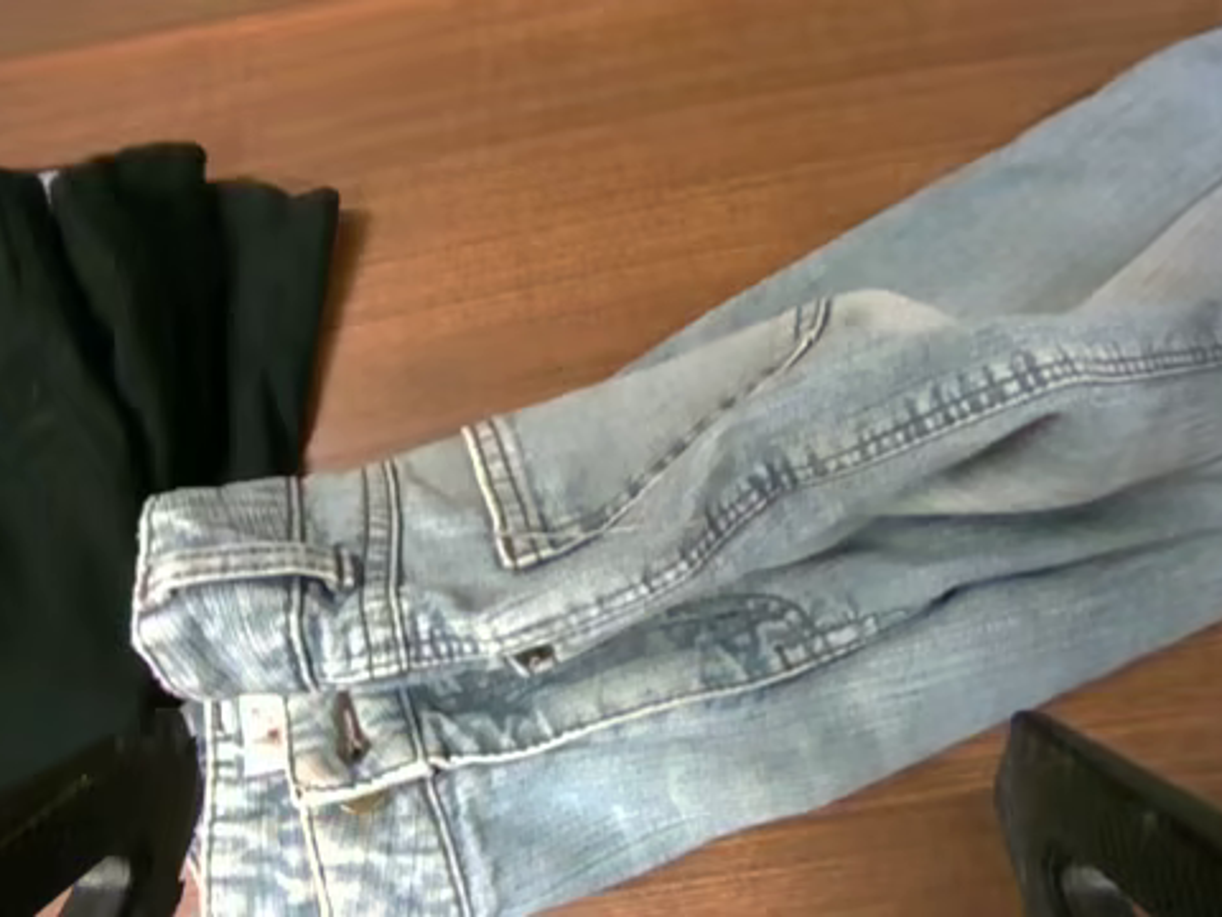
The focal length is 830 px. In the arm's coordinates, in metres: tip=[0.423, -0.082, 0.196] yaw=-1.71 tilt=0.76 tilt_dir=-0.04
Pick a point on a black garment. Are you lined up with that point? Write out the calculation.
Black garment: at (52, 352)
Spot straight below the gripper: (651, 732)
Gap right in the picture: about -0.208 m
Gap up in the picture: about 0.123 m
Picture right, in the arm's axes = (cos(yaw), sin(yaw)) = (cos(-1.71), sin(-1.71)) = (-0.139, -0.990)
Picture up, in the arm's axes = (-sin(yaw), cos(yaw)) = (0.990, -0.139)
Move = gap right * picture right + gap up * picture up = -0.208 * (-0.139, -0.990) + 0.123 * (0.990, -0.139) = (0.151, 0.189) m
Goal = tip + move = (0.423, -0.082) + (0.151, 0.189) = (0.574, 0.107) m
Length of the move = sqrt(0.151^2 + 0.189^2) = 0.242 m
Lined up (within 0.02 m)? 0.242 >= 0.02, so no
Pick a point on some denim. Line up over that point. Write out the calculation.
Denim: at (1024, 436)
Spot straight below the gripper: (651, 732)
Gap right in the picture: about 0.111 m
Gap up in the picture: about 0.083 m
Picture right, in the arm's axes = (cos(yaw), sin(yaw)) = (cos(-1.71), sin(-1.71)) = (-0.139, -0.990)
Picture up, in the arm's axes = (-sin(yaw), cos(yaw)) = (0.990, -0.139)
Move = gap right * picture right + gap up * picture up = 0.111 * (-0.139, -0.990) + 0.083 * (0.990, -0.139) = (0.067, -0.121) m
Goal = tip + move = (0.423, -0.082) + (0.067, -0.121) = (0.490, -0.203) m
Length of the move = sqrt(0.067^2 + (-0.121)^2) = 0.138 m
Lined up before the move (within 0.02 m)? 0.138 >= 0.02, so no
